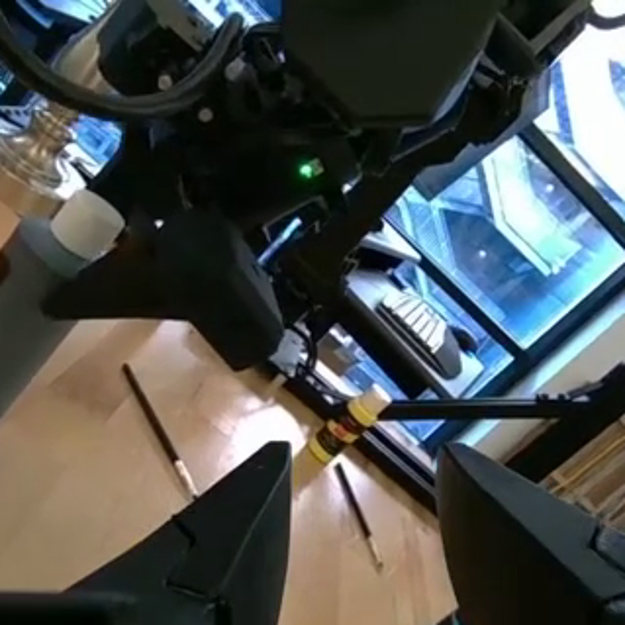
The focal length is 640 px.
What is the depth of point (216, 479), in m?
0.516
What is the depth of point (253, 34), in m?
0.237
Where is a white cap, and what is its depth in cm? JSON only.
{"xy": [87, 224], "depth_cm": 29.8}
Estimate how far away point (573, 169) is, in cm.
335.8
